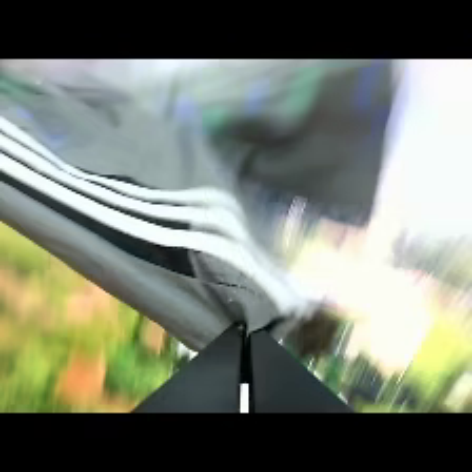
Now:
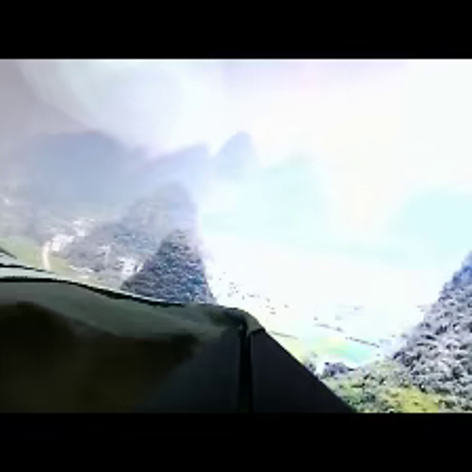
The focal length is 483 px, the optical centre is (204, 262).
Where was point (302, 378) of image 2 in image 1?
on the gripper
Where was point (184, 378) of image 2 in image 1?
on the gripper
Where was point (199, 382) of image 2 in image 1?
on the gripper
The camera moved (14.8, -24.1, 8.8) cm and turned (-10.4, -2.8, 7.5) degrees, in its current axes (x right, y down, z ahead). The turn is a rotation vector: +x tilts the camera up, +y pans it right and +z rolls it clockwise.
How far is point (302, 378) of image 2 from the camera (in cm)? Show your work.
Same point in image 1: it moves with the camera, so can't triangulate
Depth by eye: about 11.9 cm
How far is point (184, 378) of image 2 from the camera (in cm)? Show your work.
Same point in image 1: it moves with the camera, so can't triangulate
Depth by eye: about 11.9 cm
